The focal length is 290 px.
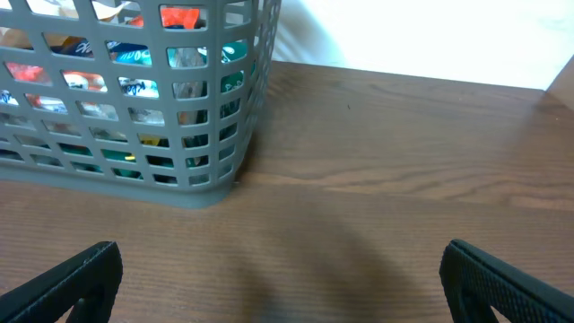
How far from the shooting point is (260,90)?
0.330m

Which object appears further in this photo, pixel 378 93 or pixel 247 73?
pixel 378 93

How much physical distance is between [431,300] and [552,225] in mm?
197

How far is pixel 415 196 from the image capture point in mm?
338

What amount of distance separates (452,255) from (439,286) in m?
0.204

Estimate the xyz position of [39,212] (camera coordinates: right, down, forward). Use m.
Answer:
(-0.231, 0.049, 0.272)

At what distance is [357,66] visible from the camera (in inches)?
23.78

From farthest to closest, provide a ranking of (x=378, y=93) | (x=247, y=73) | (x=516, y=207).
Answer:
(x=378, y=93), (x=516, y=207), (x=247, y=73)

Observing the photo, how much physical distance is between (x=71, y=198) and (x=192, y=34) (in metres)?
0.232

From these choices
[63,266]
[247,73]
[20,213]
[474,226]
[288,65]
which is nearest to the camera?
[63,266]

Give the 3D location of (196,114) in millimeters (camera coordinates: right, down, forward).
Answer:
(-63, -33, 210)

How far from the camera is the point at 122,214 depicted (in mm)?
280

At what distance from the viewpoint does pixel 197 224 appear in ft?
0.916

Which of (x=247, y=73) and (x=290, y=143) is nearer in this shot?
(x=247, y=73)

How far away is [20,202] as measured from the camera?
0.279 metres

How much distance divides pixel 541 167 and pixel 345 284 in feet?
1.173

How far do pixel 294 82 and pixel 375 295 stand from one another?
1.277 ft

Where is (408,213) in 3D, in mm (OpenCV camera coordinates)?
(135, 58, 316)

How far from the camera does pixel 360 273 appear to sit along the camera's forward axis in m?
0.257

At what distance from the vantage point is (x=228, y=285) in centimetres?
23.7

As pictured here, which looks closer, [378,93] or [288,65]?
[378,93]

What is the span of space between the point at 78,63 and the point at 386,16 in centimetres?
52.6

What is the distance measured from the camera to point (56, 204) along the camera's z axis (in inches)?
11.07
